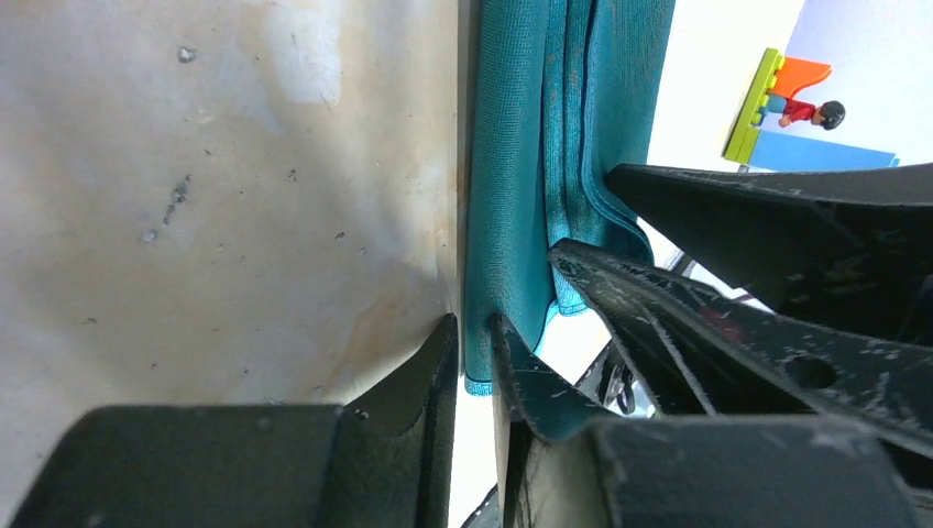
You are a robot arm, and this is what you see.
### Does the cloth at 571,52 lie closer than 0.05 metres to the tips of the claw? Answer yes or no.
No

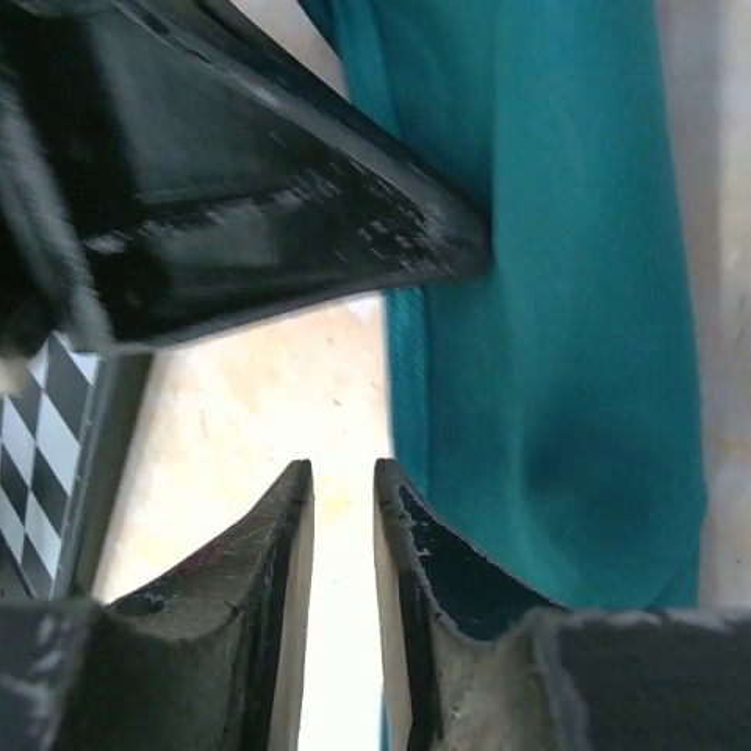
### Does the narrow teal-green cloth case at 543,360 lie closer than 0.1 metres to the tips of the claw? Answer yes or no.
Yes

